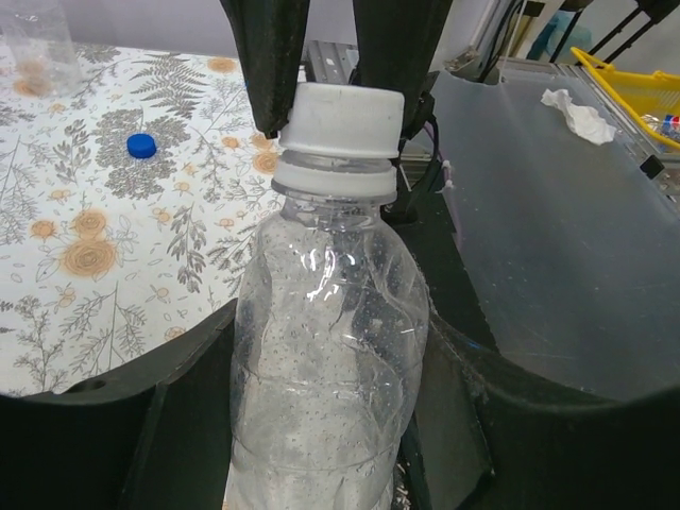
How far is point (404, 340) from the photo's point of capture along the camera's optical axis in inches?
4.15

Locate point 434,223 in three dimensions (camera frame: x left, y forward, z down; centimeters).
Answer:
(-12.0, 48.7, -4.1)

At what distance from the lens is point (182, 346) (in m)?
0.098

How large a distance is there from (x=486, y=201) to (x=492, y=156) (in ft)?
0.332

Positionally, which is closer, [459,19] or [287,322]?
[287,322]

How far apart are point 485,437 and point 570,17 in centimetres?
218.2

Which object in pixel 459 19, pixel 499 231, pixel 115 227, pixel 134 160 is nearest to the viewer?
pixel 115 227

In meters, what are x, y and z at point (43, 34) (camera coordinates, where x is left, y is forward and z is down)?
(0.316, 0.451, -0.246)

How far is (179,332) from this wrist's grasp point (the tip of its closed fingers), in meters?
0.242

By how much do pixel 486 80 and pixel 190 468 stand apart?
0.791m

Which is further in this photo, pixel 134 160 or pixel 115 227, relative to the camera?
pixel 134 160

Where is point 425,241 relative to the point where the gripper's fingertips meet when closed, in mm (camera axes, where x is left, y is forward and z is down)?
(-107, 318, -37)

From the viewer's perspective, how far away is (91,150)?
0.456m

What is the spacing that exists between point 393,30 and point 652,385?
1.548 ft

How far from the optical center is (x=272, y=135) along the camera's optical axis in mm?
100

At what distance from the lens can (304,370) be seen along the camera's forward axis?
99 mm

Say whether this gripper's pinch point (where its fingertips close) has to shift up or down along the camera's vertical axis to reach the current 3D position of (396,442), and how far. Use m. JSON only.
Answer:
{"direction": "down", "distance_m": 0.033}

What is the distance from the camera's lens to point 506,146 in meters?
0.618

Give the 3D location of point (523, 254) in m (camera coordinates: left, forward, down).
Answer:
(-0.225, 0.487, -0.005)

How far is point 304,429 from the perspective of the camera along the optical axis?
102 millimetres

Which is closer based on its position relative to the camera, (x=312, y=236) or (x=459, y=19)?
(x=312, y=236)

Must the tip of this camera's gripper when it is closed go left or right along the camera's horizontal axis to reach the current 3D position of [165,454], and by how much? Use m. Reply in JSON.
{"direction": "left", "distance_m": 0.028}

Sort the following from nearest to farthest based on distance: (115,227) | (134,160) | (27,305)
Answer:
(27,305)
(115,227)
(134,160)

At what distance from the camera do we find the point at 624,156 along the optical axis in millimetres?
666

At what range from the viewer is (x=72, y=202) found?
40.9cm

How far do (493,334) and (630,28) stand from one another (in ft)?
7.433

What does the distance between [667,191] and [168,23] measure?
0.793m
